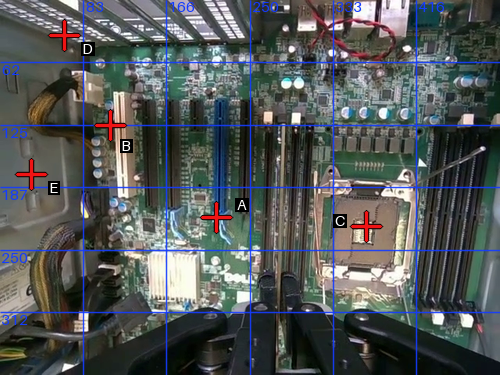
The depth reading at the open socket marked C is 0.243 m.
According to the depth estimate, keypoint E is 0.216 m from the camera.
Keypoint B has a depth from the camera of 0.258 m.
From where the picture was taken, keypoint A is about 0.253 m away.
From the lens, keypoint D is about 0.226 m away.
